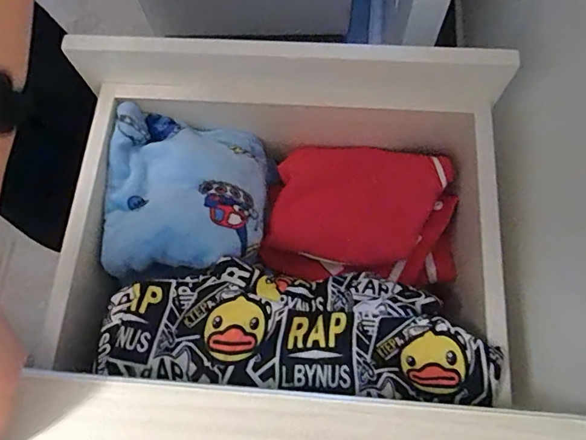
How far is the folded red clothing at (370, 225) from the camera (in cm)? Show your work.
Edges: (268, 215), (453, 215)
Real size ≈ 23.4 cm
Size in pixels = 453 − 268 = 185 px
Focal length ≈ 470 px
Distance from the camera = focal length × real size ÷ size in pixels = 470 × 23.4 ÷ 185 = 59.4 cm
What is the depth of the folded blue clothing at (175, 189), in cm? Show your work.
Edges: (128, 101), (128, 278)
Real size ≈ 21.6 cm
Size in pixels = 278 − 101 = 177 px
Distance from the camera = focal length × real size ÷ size in pixels = 470 × 21.6 ÷ 177 = 57.4 cm
